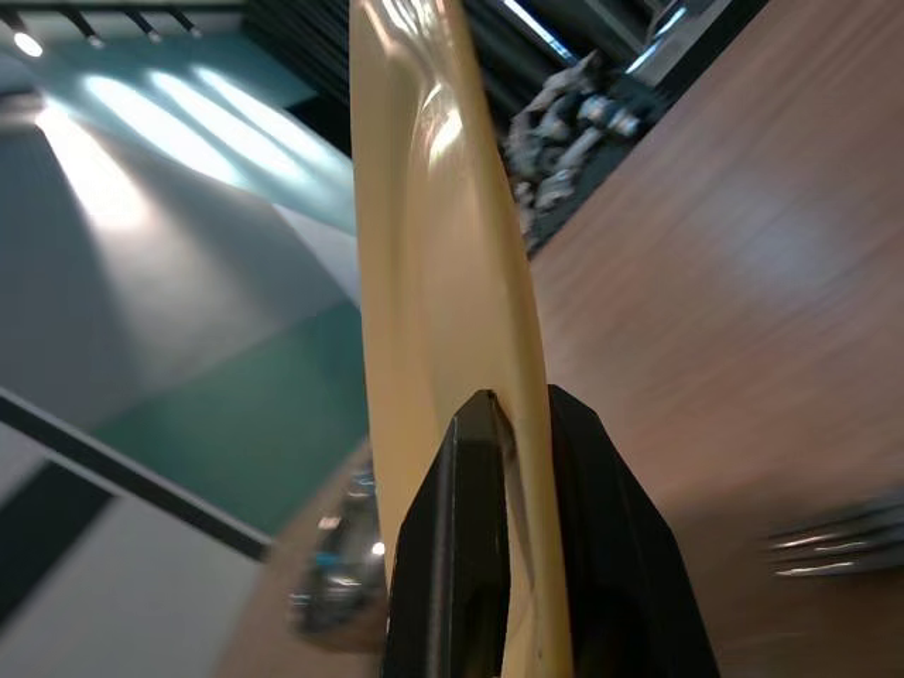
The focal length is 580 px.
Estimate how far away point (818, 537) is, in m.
0.180
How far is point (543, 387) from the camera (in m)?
0.080
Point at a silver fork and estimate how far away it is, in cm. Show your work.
Pixel: (836, 543)
Opposite edges: (834, 510), (843, 573)
Apparent size = √((843 − 834)² + (573 − 510)²) = 64 px
Physical size ≈ 1.9 cm
Distance = focal length × physical size / apparent size = 580 × 1.9 / 64 = 17.2 cm
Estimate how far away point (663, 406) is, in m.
0.292
